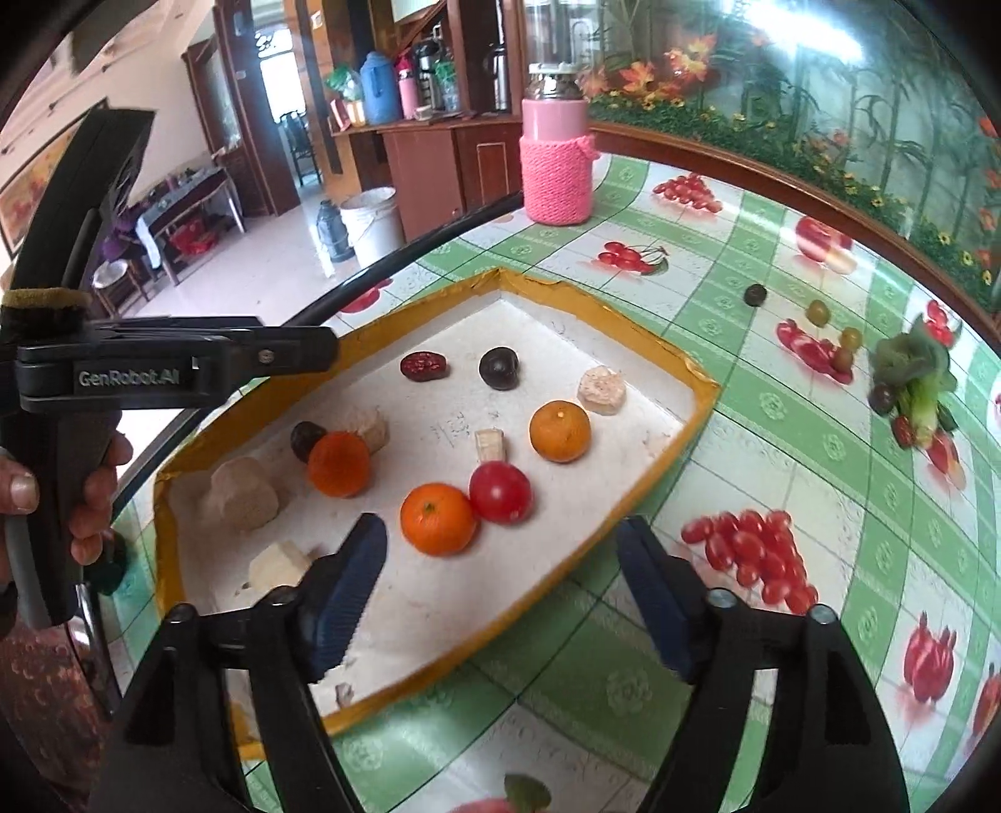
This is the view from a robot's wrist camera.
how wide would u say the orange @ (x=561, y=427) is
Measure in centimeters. 3.1 centimeters
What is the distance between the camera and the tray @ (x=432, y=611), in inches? 6.3 inches
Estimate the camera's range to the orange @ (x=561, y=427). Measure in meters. 0.190 meters
